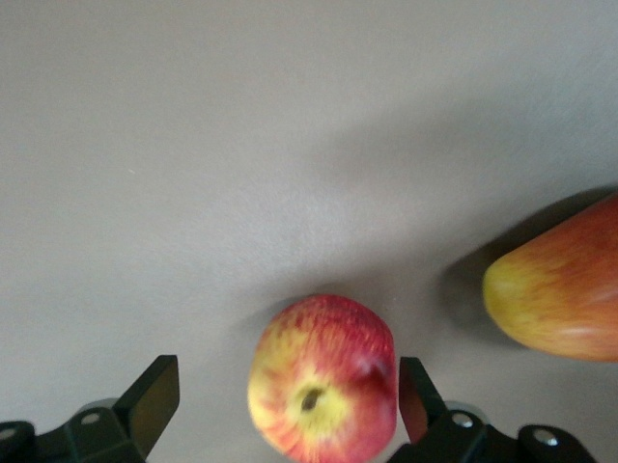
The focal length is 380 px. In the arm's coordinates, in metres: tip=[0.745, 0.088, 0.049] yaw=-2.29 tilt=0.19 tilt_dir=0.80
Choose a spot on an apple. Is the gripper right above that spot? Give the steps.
Apple: pixel (323, 379)
Where the gripper would land: (288, 377)
Offset right in the picture ≈ 0.017 m
Offset up in the picture ≈ 0.006 m
Picture right, in the arm's axes = (cos(yaw), sin(yaw)) = (cos(-2.29), sin(-2.29)) = (-0.659, -0.752)
Picture up, in the arm's axes = (-sin(yaw), cos(yaw)) = (0.752, -0.659)
Move = offset right × picture right + offset up × picture up = 0.017 × (-0.659, -0.752) + 0.006 × (0.752, -0.659) = (-0.007, -0.017) m
Goal = tip + move = (0.745, 0.088) + (-0.007, -0.017) = (0.738, 0.071) m
Distance to move = √((-0.007)² + (-0.017)²) = 0.018 m
Lined up (within 0.02 m)? 0.018 < 0.02, so yes
